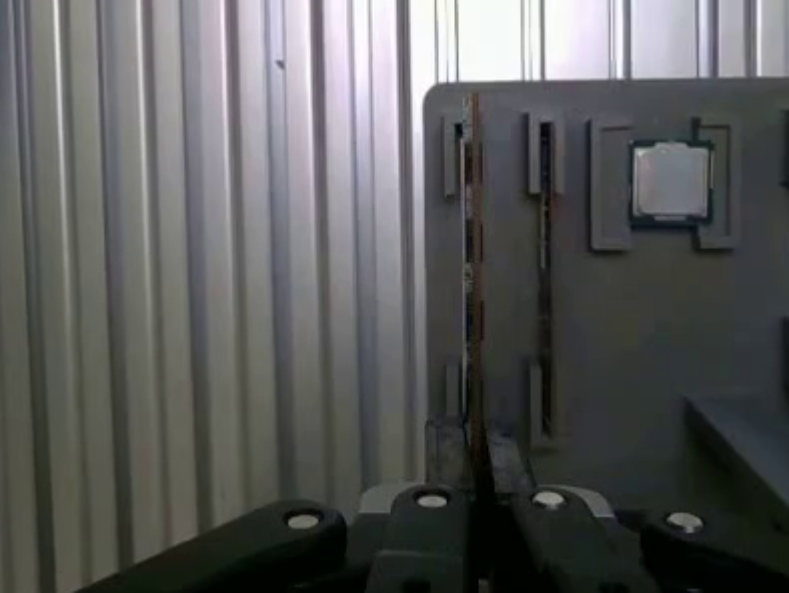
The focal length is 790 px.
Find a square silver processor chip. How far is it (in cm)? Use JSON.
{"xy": [669, 169], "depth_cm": 34.0}
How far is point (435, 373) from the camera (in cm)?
36.2
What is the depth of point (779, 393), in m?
0.354
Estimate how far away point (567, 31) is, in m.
0.357
